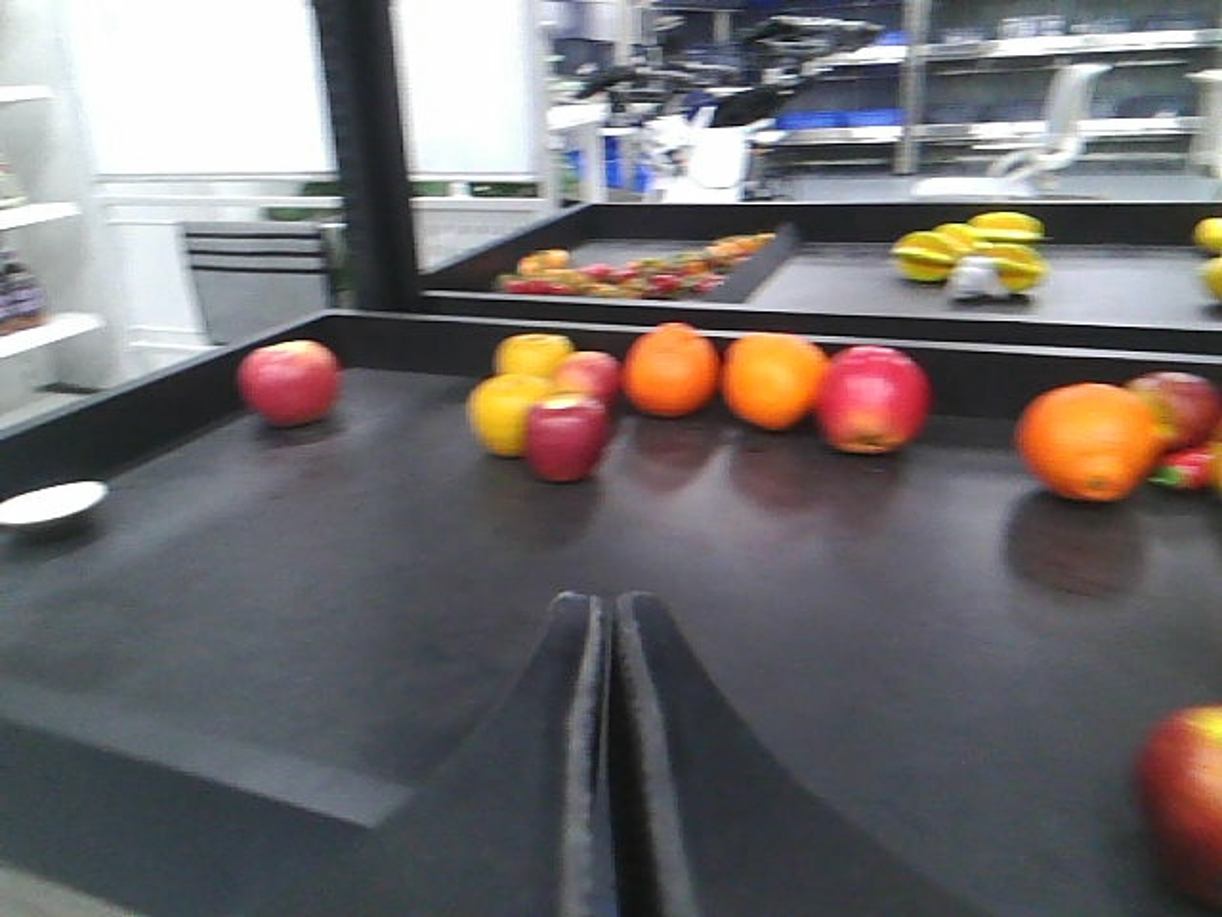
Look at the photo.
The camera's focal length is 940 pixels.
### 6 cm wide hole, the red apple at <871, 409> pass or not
no

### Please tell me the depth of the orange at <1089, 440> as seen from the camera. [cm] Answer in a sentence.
In this image, the depth of the orange at <1089, 440> is roughly 71.2 cm.

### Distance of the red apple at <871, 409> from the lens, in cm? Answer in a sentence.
The red apple at <871, 409> has a depth from the camera of 81.7 cm.

